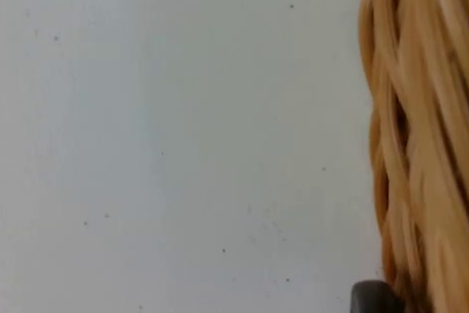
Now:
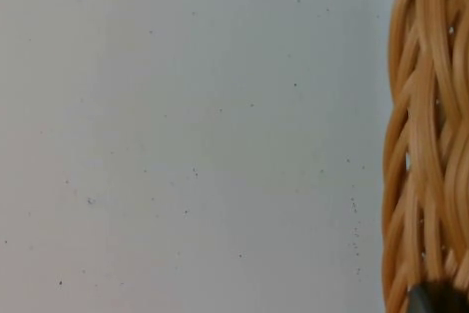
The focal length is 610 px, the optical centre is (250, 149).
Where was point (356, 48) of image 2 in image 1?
out of view
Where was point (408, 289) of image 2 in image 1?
on the gripper
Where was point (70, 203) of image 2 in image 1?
out of view
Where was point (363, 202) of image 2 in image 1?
out of view
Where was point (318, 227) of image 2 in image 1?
out of view
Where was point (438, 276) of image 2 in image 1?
moved
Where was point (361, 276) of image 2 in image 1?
out of view
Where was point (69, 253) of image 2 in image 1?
out of view
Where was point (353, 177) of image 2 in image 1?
out of view
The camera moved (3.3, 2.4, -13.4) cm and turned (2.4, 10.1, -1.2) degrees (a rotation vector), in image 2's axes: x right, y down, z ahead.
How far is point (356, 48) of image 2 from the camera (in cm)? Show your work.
Match in image 1: out of view, so can't triangulate
Estimated depth ≈ 32.2 cm
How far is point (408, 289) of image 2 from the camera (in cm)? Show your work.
Match in image 1: it moves with the camera, so can't triangulate
Estimated depth ≈ 11.9 cm
